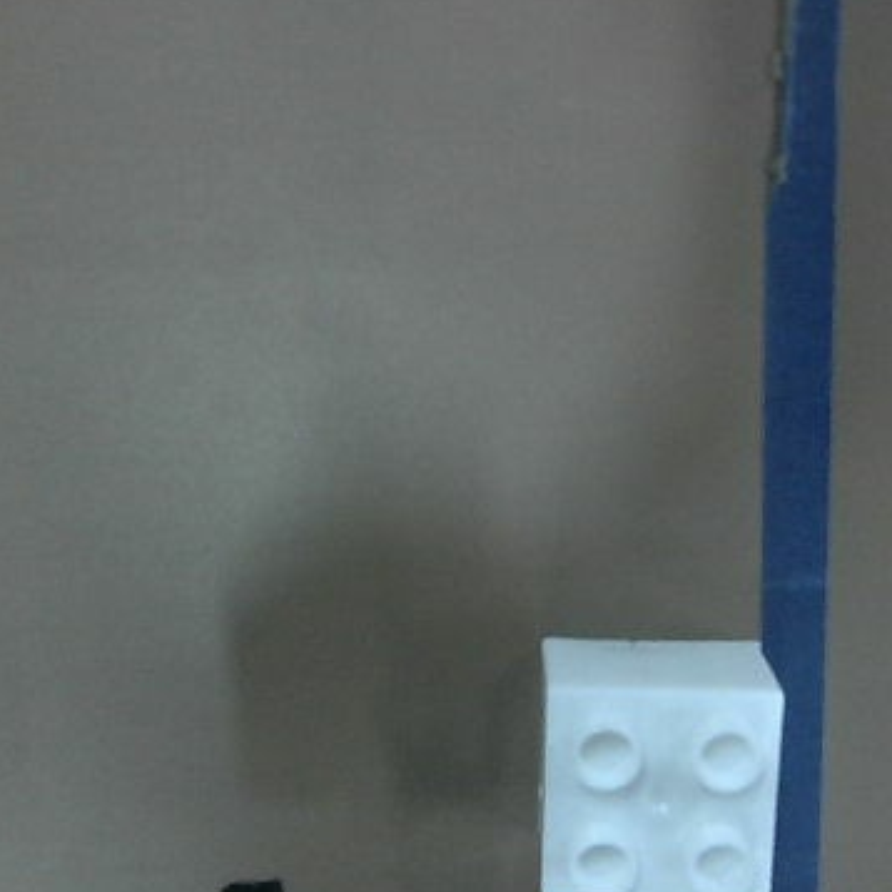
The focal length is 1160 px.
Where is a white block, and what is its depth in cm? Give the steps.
Location: (664, 731)
Endpoints: (545, 771), (777, 773)
Span in the image = √((777 − 545)² + (773 − 771)²) = 232 px
Actual span ≈ 3.2 cm
Depth = focal length × actual span ÷ span in the image = 1160 × 3.2 ÷ 232 = 16.0 cm
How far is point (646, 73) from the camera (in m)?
0.159
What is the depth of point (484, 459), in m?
0.169
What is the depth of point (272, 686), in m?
0.175
